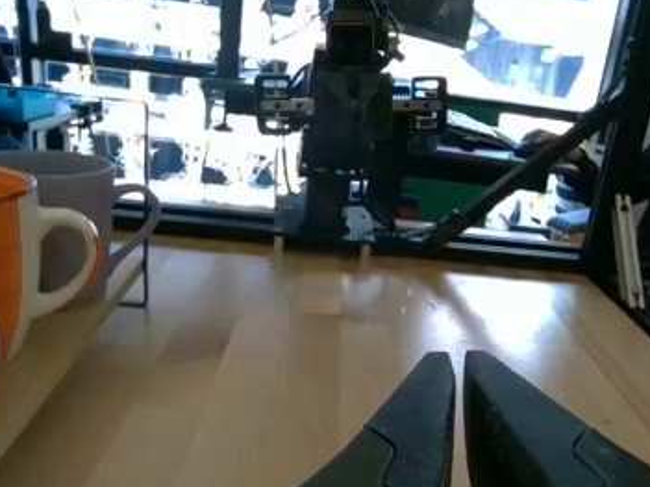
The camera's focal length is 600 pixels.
Range to the spot at pixel (615,274)?

It's about 0.737 m away.

What depth would a depth sensor at the camera report for the spot at pixel (528,360)?

0.522 m, roughly.

From where this photo was taken, how far away is the spot at pixel (158,106)?

The camera is 3.371 m from the spot at pixel (158,106).

Give me the range from the camera to the spot at pixel (32,258).

I'd say 0.360 m.

At what distance from the camera does the spot at pixel (508,226) appear?

Roughly 0.868 m.

Estimate how far the spot at pixel (28,449) lies from the spot at pixel (158,106) in the physical scene.

It's about 3.202 m.

